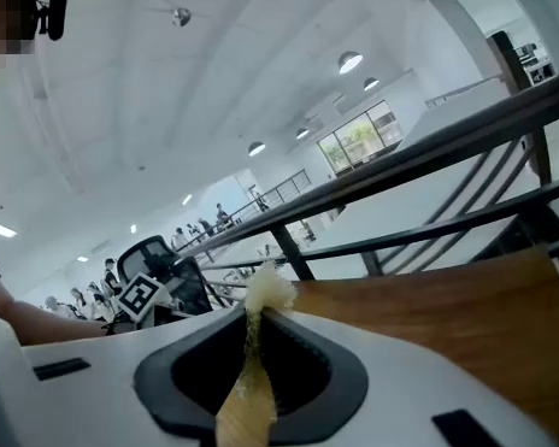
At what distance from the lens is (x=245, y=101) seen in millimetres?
4199

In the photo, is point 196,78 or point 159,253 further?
point 196,78

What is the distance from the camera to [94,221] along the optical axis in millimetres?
3100

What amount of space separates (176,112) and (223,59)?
1.49m

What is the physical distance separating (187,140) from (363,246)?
524.3 centimetres

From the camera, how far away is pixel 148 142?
3.35m

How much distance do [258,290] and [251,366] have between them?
52 millimetres

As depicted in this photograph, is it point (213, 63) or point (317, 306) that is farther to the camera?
point (213, 63)

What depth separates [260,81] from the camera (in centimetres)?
371.6

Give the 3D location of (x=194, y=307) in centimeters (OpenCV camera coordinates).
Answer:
(-46.5, 48.0, 89.4)

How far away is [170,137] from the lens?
3752 millimetres

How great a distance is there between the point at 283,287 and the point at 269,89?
5428 mm

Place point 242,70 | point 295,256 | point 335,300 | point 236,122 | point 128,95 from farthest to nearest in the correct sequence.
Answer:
1. point 236,122
2. point 242,70
3. point 128,95
4. point 295,256
5. point 335,300

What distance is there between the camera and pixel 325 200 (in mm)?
547

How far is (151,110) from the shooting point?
8.543 ft

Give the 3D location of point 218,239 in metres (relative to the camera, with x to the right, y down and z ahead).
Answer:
(-0.385, 0.101, 1.104)

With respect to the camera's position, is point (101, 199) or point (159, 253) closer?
point (159, 253)

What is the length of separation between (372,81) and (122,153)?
23.057ft

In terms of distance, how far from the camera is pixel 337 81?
195.35 inches

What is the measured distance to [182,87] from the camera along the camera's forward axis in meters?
2.63

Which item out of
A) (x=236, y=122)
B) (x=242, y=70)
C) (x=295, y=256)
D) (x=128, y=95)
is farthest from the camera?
(x=236, y=122)

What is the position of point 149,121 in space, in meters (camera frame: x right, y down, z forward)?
(-2.584, -2.124, 2.826)
